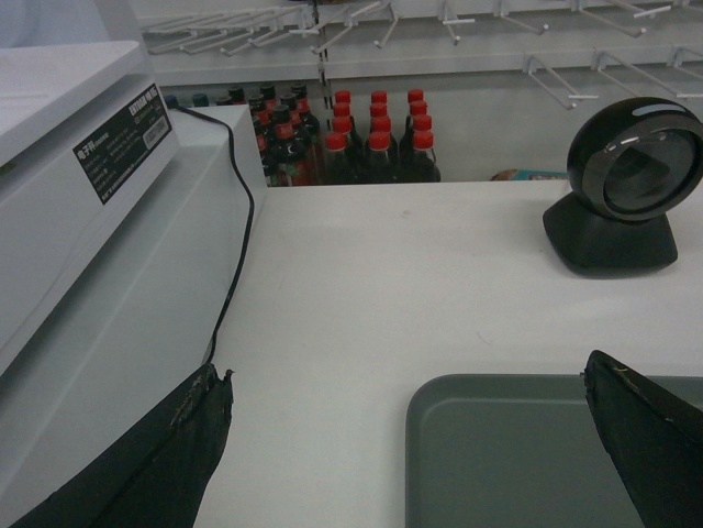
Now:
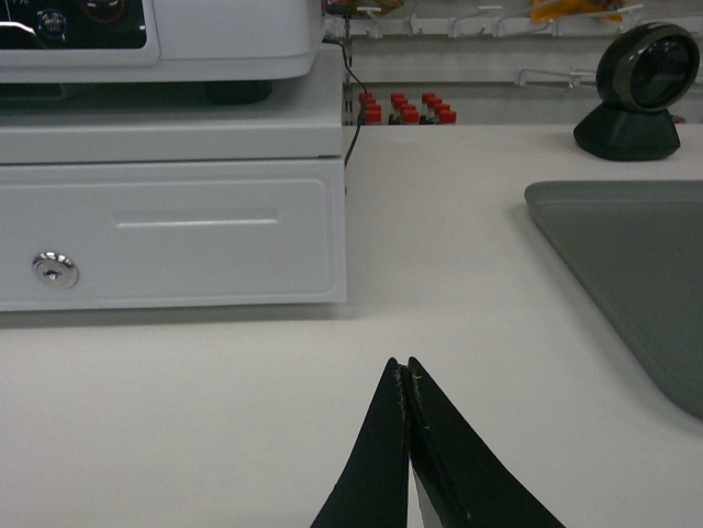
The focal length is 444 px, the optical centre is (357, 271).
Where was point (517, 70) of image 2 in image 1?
[526, 56]
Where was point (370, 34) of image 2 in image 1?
[345, 22]
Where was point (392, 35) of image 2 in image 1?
[371, 21]
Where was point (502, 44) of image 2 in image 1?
[507, 24]
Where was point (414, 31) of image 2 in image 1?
[396, 16]
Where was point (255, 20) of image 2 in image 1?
out of view
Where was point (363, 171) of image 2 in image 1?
[251, 304]
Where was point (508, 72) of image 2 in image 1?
[514, 57]
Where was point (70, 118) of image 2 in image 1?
out of view
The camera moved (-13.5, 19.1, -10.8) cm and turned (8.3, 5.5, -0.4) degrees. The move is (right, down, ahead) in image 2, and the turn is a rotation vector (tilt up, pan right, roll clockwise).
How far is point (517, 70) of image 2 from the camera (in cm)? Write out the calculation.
Match in image 1: (526, 56)
Lens distortion: small
Corrected for the turn = (526, 56) rotated by (-8.3, -5.5, 0.4) degrees = (472, 137)
Shift in y = 137 − 70 = 67 px
Pixels from centre = 137 − 271 = -134 px
Depth = (focal length × move down − pixels from centre × move ahead) ÷ shift = (444 × 19.1 − (-134) × (-10.8)) ÷ 67 = (8480.4 − 1447.2) ÷ 67 = 7033.2 ÷ 67 = 105.0 cm
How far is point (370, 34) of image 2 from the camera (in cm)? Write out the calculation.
Match in image 1: (345, 22)
Lens distortion: small
Corrected for the turn = (345, 22) rotated by (-8.3, -5.5, 0.4) degrees = (306, 99)
Shift in y = 99 − 34 = 65 px
Pixels from centre = 99 − 271 = -172 px
Depth = (focal length × move down − pixels from centre × move ahead) ÷ shift = (444 × 19.1 − (-172) × (-10.8)) ÷ 65 = (8480.4 − 1857.6) ÷ 65 = 6622.8 ÷ 65 = 101.9 cm
